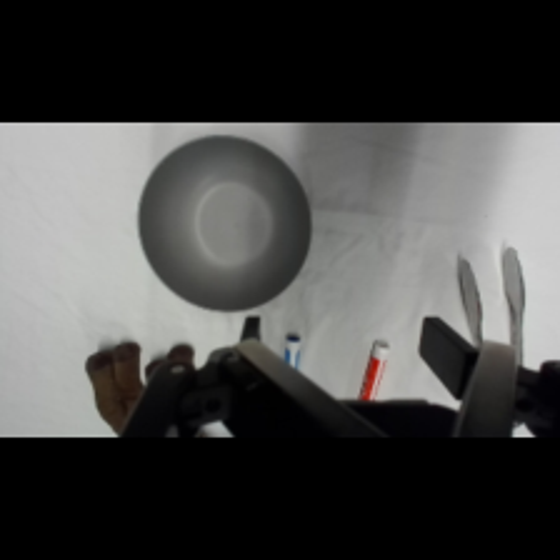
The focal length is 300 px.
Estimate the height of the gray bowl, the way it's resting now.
It's 52 mm tall.
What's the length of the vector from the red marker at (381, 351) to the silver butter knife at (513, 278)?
Straight line: 181 mm.
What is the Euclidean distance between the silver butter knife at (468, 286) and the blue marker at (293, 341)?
Around 225 mm, point to point.
